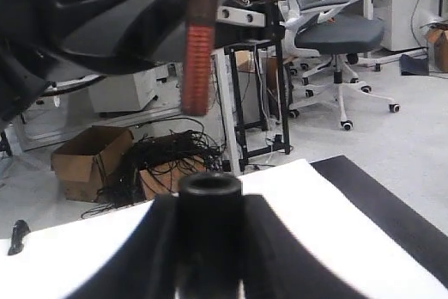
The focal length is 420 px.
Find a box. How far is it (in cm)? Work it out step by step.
Position in the image: (89, 158)
Edge pixels: (64, 191), (107, 126)
Size in the image = sqrt((107 - 64)^2 + (191 - 126)^2) = 78 px
Real size ≈ 41.5 cm
Distance = focal length * real size / size in the image = 420 * 41.5 / 78 = 223.5 cm
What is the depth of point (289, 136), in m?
2.544
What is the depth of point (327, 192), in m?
0.698
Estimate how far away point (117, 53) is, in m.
0.155
